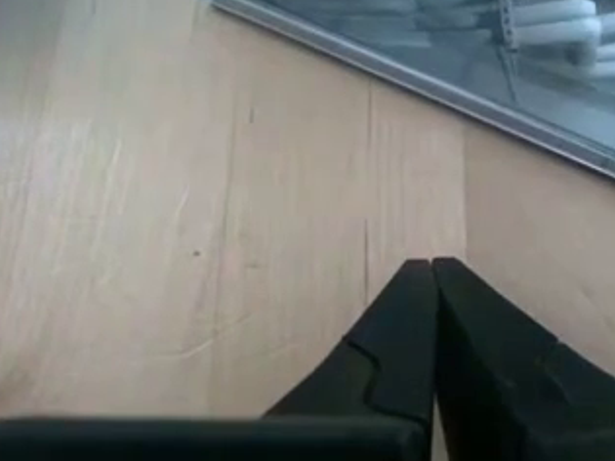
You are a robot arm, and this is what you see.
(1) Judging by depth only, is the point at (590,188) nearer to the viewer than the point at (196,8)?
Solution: Yes
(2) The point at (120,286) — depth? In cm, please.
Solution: Around 11.8cm
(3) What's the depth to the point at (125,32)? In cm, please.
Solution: Around 13.3cm
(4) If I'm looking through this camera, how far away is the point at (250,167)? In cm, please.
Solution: Around 11.8cm
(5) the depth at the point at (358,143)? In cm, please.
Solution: Around 11.5cm
